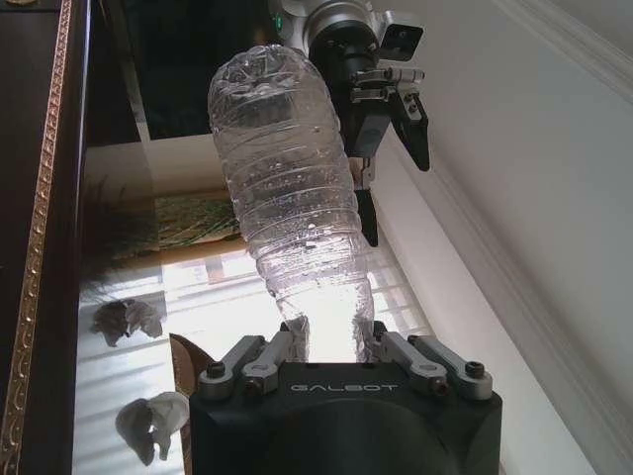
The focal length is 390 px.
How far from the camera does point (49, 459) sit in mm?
222

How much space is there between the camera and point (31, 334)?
0.870 feet

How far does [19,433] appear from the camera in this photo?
0.23m

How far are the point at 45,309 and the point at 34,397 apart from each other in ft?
0.21

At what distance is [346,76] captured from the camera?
32.7cm

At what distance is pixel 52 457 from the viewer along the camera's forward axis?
22.3cm

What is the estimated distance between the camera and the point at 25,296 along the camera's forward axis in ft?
0.92

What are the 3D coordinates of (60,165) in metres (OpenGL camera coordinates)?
(-0.212, 0.063, -0.324)

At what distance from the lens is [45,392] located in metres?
0.24

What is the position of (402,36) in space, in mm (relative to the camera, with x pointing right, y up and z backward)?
(93, 211, -396)

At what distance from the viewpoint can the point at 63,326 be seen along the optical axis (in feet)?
0.89

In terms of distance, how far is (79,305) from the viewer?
286mm

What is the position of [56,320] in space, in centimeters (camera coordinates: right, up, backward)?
(-18.1, -5.7, -27.3)
